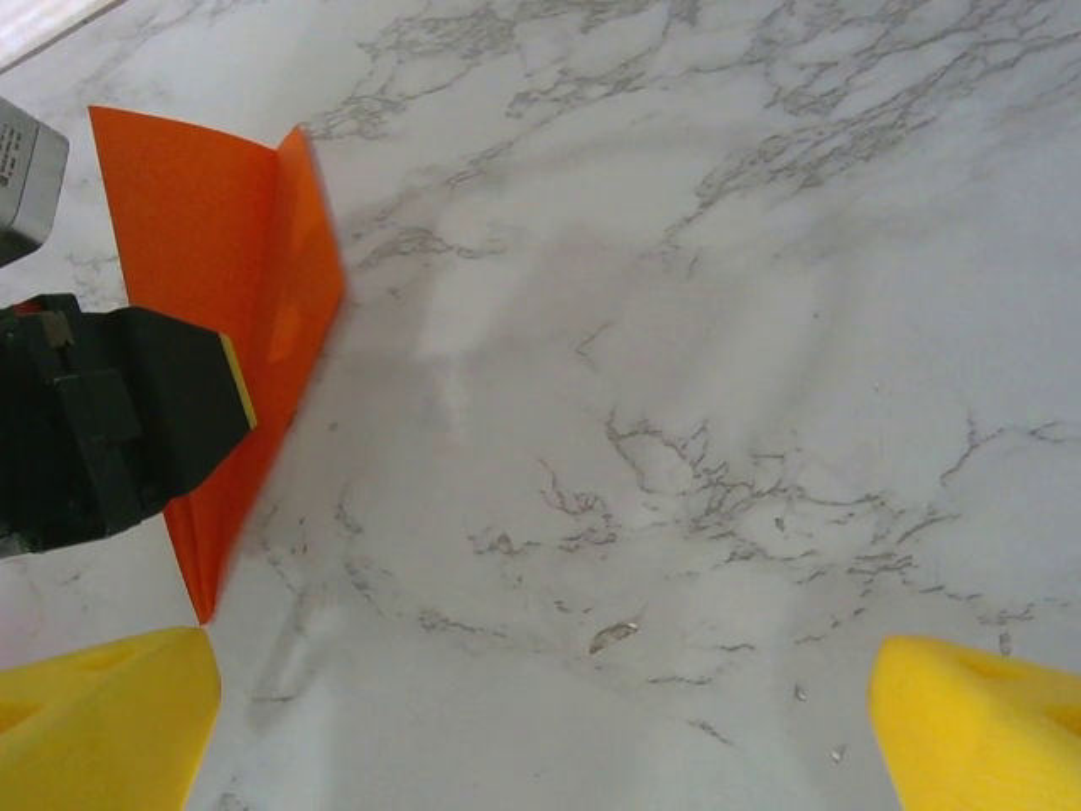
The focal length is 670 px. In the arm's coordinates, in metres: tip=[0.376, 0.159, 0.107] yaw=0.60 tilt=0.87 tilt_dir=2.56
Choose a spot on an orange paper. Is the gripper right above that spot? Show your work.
Orange paper: pixel (227, 245)
Where the gripper would land: (693, 663)
Error right in the image ≈ -0.166 m
Error up in the image ≈ 0.152 m
Image right, in the arm's axes = (cos(yaw), sin(yaw)) = (cos(0.60), sin(0.60)) = (0.825, 0.565)
Image up, in the arm's axes = (-sin(yaw), cos(yaw)) = (-0.565, 0.825)
Move = error right × image right + error up × image up = -0.166 × (0.825, 0.565) + 0.152 × (-0.565, 0.825) = (-0.223, 0.032) m
Target = tip + move = (0.376, 0.159) + (-0.223, 0.032) = (0.153, 0.191) m
Length of the move = √((-0.223)² + 0.032²) = 0.225 m
Lined up (within 0.02 m)? 0.225 ≥ 0.02, so no
